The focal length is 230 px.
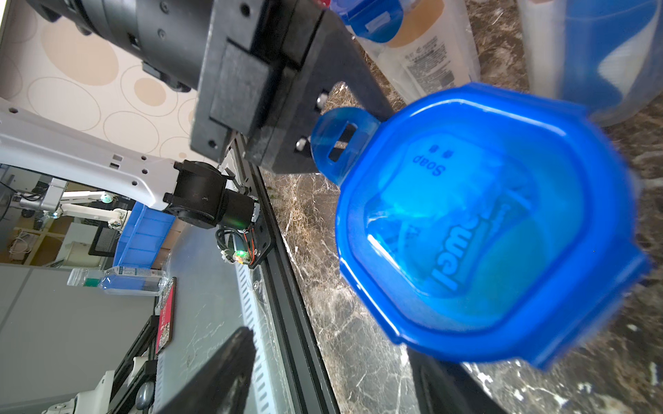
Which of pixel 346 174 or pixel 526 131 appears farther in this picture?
pixel 346 174

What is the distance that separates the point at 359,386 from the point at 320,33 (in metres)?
0.27

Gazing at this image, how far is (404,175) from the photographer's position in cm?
9.5

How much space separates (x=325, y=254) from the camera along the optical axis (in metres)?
0.31

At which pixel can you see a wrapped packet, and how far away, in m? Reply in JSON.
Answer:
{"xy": [456, 250], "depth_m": 0.075}

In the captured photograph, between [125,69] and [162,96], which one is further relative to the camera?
[162,96]

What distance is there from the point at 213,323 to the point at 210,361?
451 mm

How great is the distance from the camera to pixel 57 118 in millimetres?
494

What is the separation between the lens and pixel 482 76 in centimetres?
23.3

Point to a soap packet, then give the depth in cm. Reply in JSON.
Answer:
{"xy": [431, 172], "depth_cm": 9.0}

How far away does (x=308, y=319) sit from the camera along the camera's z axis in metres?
0.30

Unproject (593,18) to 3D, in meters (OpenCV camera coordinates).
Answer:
(0.121, -0.080, 0.106)

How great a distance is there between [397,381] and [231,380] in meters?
0.18

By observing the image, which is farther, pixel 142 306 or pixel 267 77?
pixel 142 306

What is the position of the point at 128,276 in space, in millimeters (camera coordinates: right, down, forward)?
(-569, 186, 652)

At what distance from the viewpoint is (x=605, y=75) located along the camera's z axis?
0.422 ft

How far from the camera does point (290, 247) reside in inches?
14.20

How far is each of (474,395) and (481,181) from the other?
59 mm

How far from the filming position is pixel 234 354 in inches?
3.03
